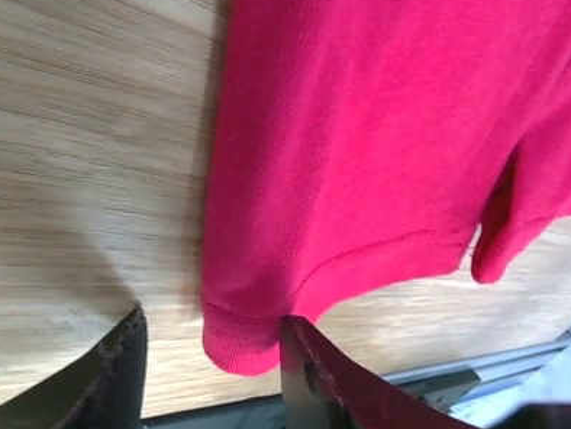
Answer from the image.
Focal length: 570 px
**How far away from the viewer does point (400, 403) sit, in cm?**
9.0 cm

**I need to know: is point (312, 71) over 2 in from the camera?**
yes

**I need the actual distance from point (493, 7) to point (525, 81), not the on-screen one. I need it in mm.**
34 mm

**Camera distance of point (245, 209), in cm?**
12.1 cm

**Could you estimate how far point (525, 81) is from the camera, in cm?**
15.4 cm

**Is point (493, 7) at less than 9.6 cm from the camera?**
no

